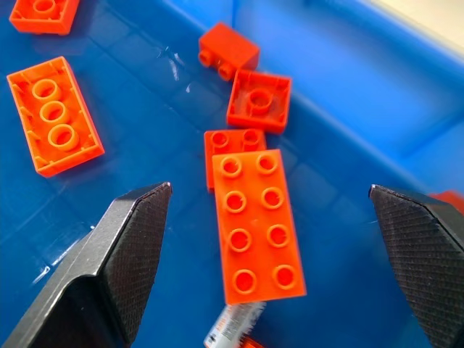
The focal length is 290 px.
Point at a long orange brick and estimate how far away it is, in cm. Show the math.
Location: (255, 225)
Opposite edges: (248, 151), (266, 300)
Apparent size = sqrt((266 - 248)^2 + (300 - 151)^2) = 150 px
Real size: about 6.2 cm
Depth = focal length * real size / apparent size = 290 * 6.2 / 150 = 12.0 cm
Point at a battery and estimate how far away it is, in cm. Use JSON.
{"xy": [233, 325], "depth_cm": 11.7}
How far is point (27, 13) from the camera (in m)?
0.180
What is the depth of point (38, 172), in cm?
14.1
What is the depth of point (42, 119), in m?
0.151
